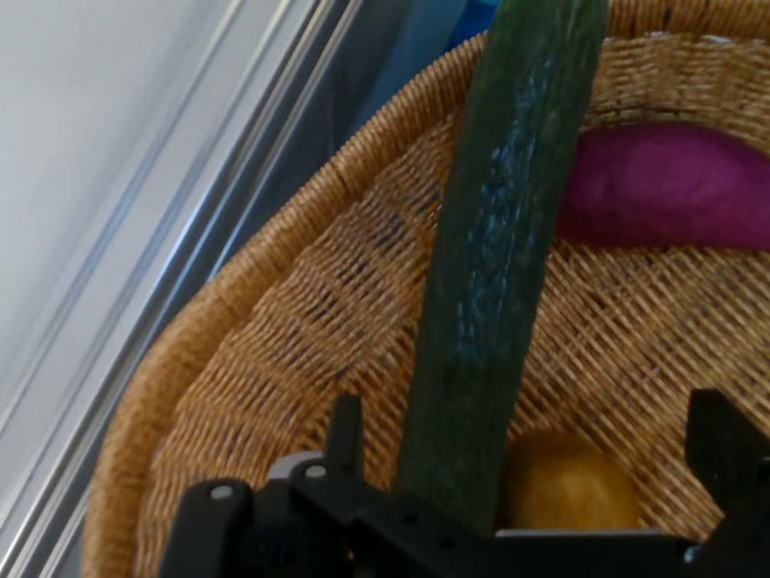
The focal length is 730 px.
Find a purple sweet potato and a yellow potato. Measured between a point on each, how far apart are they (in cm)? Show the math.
Purple sweet potato: pixel (674, 186), depth ≈ 26.6 cm
Yellow potato: pixel (566, 489), depth ≈ 24.4 cm
Gap across the image ≈ 11.3 cm
Depth gap = 26.6 - 24.4 = 2.2 cm
Straight-line distance = sqrt(gap across the image^2 + depth gap^2) = sqrt(11.3^2 + 2.2^2) = 11.5 cm
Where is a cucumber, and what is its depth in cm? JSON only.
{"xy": [507, 240], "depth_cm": 23.9}
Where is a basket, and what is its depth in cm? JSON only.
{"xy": [301, 337], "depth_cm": 31.6}
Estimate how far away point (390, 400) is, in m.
0.321
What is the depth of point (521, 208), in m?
0.241
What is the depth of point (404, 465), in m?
0.240
